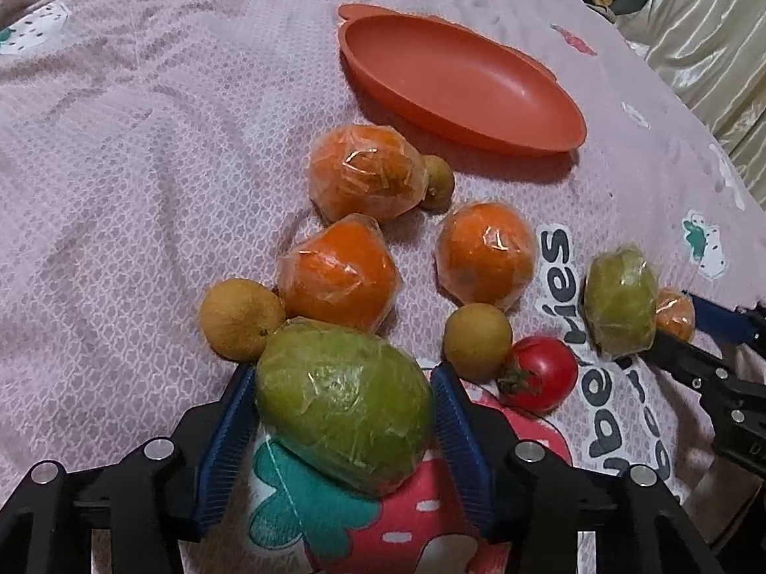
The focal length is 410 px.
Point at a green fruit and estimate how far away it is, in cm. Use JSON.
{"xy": [337, 394], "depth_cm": 9.5}
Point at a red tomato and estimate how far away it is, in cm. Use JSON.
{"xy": [541, 370], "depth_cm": 12.7}
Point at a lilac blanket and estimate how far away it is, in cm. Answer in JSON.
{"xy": [92, 145], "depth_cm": 14.1}
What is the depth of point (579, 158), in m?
0.216
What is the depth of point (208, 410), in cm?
9.2
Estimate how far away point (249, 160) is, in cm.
15.7
